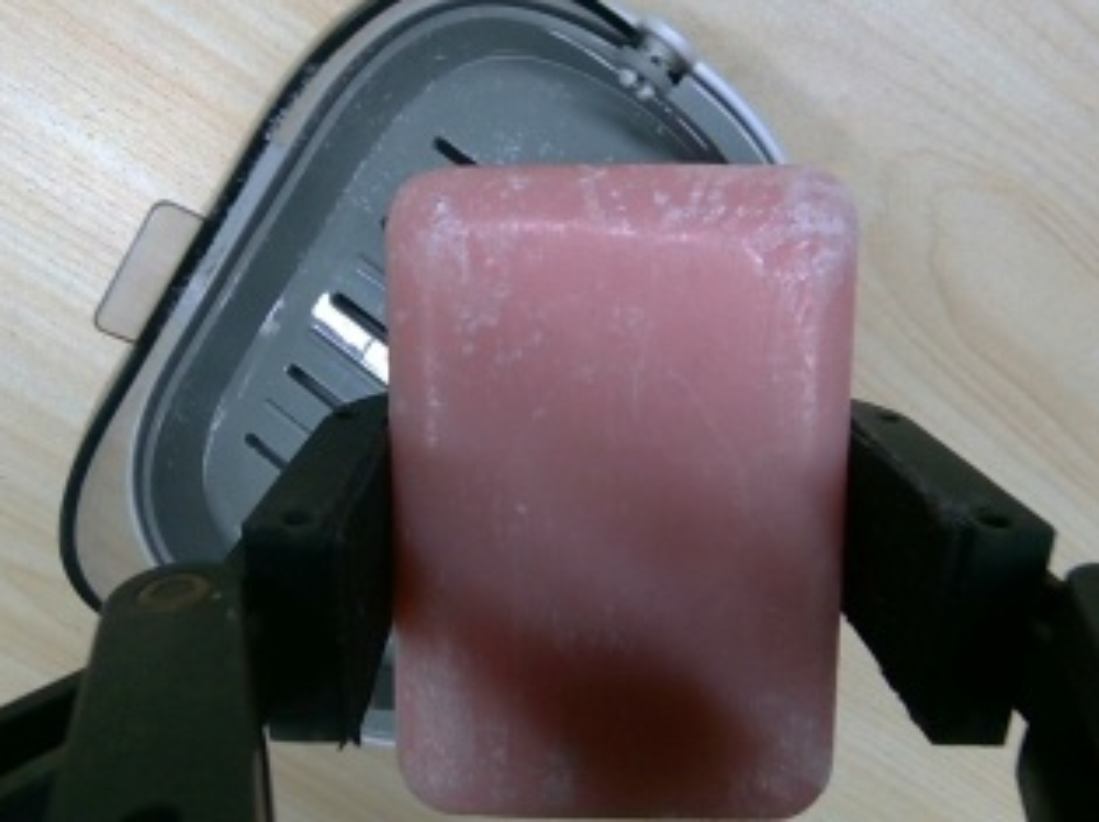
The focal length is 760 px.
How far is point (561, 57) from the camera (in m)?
0.118
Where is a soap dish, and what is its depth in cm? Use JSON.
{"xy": [467, 75], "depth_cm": 12.6}
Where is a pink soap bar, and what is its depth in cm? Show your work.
Position in the image: (621, 299)
Edges: (397, 487), (841, 492)
Span in the image = √((841 − 397)² + (492 − 487)²) = 444 px
Actual span ≈ 4.9 cm
Depth = focal length × actual span ÷ span in the image = 760 × 4.9 ÷ 444 = 8.4 cm
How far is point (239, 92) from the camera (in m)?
0.150
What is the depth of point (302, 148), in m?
0.121
